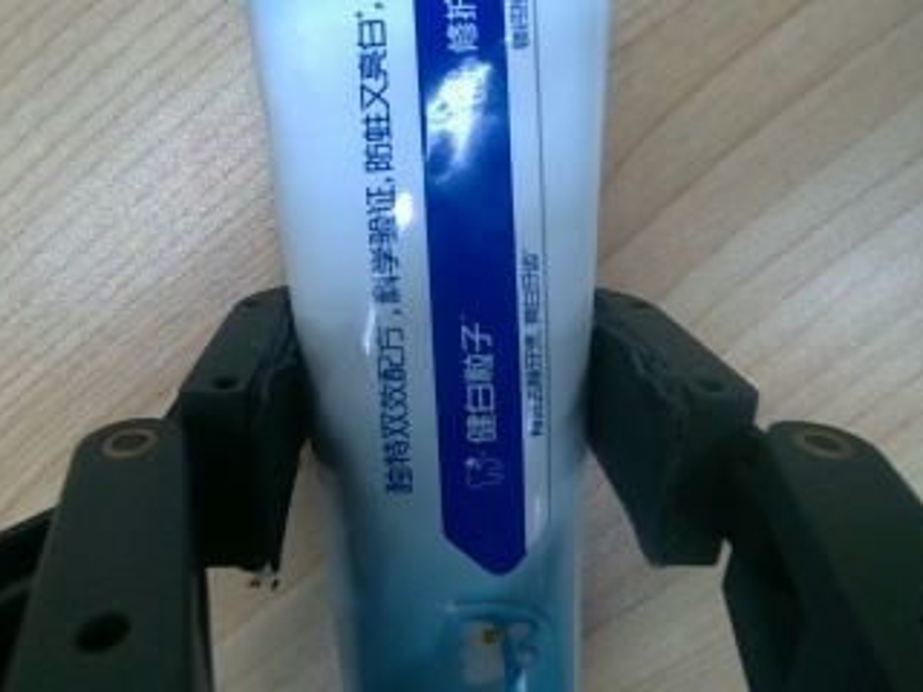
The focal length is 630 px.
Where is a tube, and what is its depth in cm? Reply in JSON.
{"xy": [436, 93], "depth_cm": 6.5}
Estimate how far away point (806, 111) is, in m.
0.10
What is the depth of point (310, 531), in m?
0.12
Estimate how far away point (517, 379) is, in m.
0.07
